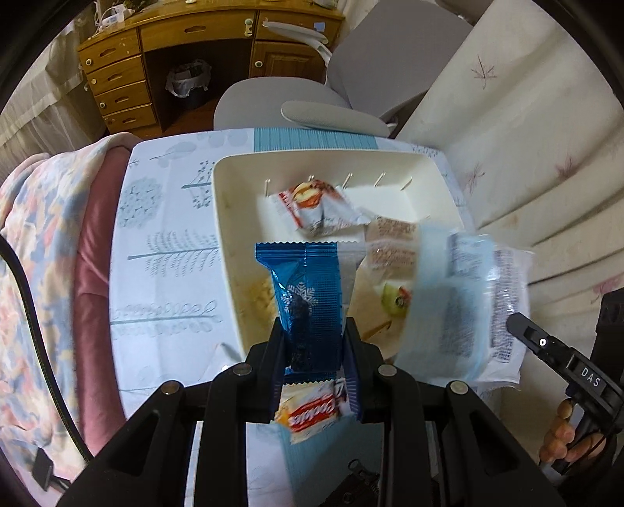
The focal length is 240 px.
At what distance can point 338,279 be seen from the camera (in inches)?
4.05

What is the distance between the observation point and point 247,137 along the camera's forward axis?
34.6 centimetres

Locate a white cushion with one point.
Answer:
[527, 137]

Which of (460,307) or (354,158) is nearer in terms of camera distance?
(460,307)

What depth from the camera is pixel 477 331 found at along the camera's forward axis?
0.146m

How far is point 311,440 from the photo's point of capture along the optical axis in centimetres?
24.9

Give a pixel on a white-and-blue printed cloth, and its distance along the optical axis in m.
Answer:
(164, 234), 0.276 m

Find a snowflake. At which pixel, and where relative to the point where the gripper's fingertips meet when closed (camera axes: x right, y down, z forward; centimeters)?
[307,292], offset (-0.1, -2.3, -2.8)

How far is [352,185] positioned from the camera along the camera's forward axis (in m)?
0.353

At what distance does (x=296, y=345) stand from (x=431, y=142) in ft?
1.834

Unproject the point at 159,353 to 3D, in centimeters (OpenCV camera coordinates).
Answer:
(-18.4, 10.8, 23.6)

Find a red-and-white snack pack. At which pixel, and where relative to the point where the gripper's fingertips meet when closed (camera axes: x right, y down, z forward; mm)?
[316, 207], offset (7, -101, 143)

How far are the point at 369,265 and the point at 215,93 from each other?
1.489m

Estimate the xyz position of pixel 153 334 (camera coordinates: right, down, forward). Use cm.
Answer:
(-19.4, 8.6, 24.0)

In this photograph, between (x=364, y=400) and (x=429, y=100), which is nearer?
(x=364, y=400)

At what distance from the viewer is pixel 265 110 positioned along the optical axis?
2.041ft

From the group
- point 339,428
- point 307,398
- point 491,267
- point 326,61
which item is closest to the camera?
point 491,267

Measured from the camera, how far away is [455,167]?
452 mm

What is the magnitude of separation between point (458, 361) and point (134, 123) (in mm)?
1522

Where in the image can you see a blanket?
(47, 242)

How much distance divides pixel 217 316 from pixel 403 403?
25.0 cm

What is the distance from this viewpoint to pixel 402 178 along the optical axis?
1.189ft

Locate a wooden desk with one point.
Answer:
(195, 59)
